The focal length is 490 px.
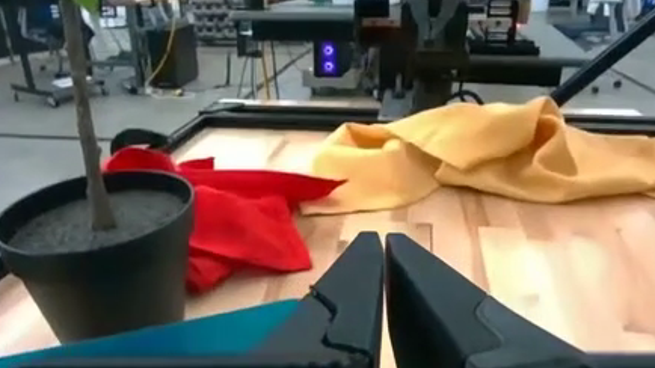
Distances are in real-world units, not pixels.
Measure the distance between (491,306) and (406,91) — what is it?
28.21 inches

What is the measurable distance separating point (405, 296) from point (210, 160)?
1.599 ft

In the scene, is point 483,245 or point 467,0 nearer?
point 483,245

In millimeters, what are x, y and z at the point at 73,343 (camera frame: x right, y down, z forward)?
(-152, 95, 296)

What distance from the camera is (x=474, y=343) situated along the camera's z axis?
0.198 ft

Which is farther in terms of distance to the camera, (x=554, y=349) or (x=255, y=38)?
(x=255, y=38)

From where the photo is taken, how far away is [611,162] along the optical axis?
549 millimetres

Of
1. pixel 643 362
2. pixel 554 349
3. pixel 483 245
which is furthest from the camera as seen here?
pixel 483 245

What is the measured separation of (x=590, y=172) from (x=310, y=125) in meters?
0.37

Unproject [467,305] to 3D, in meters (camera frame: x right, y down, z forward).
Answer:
(0.020, 0.017, 0.070)

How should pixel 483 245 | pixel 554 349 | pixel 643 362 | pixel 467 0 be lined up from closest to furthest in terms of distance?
1. pixel 643 362
2. pixel 554 349
3. pixel 483 245
4. pixel 467 0

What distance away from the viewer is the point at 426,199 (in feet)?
1.75

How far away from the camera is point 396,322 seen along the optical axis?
0.09 m

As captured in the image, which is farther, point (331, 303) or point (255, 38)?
point (255, 38)

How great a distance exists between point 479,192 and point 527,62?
0.38 meters

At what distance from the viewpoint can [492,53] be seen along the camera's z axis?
847 mm

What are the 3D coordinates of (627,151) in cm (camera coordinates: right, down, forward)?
(35.2, -3.8, 56.3)

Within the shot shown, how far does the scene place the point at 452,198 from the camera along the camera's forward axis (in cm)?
53.5

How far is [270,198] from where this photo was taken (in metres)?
0.48

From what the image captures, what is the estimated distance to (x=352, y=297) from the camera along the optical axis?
0.240 feet

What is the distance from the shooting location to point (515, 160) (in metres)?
0.54

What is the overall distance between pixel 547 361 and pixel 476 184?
1.697 ft

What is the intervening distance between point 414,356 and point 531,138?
1.641ft
